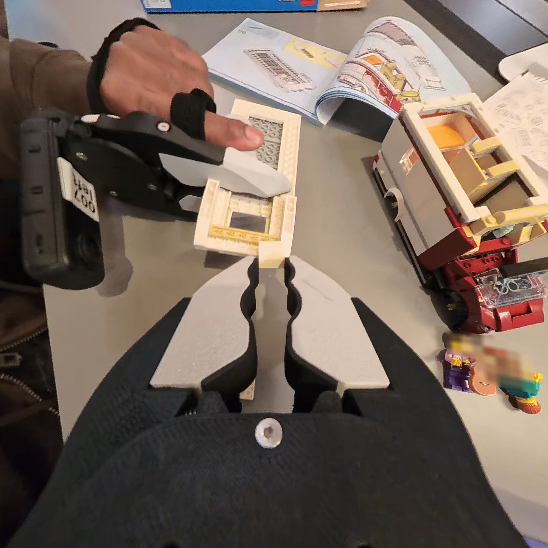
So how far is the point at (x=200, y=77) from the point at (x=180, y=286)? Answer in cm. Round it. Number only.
17
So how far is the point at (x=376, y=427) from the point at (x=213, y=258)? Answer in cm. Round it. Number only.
19
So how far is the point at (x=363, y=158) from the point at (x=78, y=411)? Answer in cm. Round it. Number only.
35
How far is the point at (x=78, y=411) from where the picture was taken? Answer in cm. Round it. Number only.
17
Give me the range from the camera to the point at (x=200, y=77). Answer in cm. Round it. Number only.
18
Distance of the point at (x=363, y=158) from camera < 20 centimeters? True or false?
false
